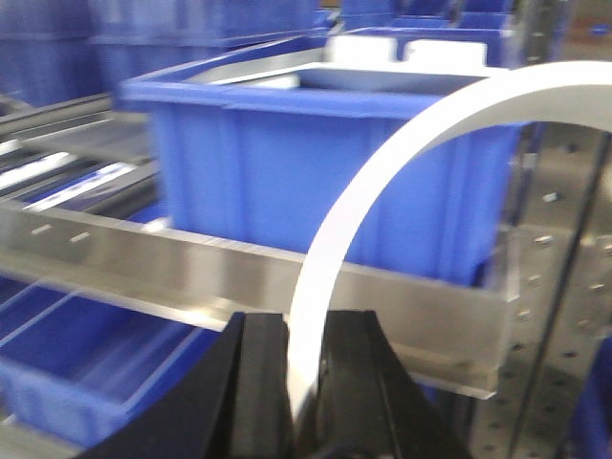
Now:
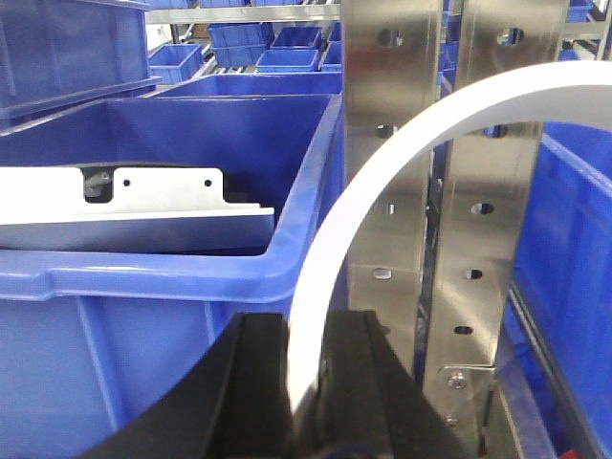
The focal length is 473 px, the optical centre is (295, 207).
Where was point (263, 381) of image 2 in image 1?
on the gripper
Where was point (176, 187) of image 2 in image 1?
[440, 58]
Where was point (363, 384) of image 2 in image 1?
on the gripper
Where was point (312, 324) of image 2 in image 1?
on the gripper
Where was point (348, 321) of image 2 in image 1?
on the gripper
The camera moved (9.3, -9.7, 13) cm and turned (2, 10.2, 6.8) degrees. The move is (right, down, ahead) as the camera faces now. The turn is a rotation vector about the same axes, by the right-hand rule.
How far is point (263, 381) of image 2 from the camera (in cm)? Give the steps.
Match in image 1: it moves with the camera, so can't triangulate
Depth ≈ 8.8 cm
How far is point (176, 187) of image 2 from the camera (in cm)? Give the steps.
Match in image 1: (440, 58)
Lens distortion: small
Without the rotation = (440, 58) rotated by (-2, -10.2, -6.8) degrees = (334, 70)
Shift in x = 334 − 176 = 158 px
Pixels from centre = 334 − 295 = 39 px
Depth = (focal length × move right − pixels from centre × move ahead) ÷ shift = (473 × 9.3 − 39 × 13) ÷ 158 = (4398.9 − 507) ÷ 158 = 3891.9 ÷ 158 = 24.6 cm
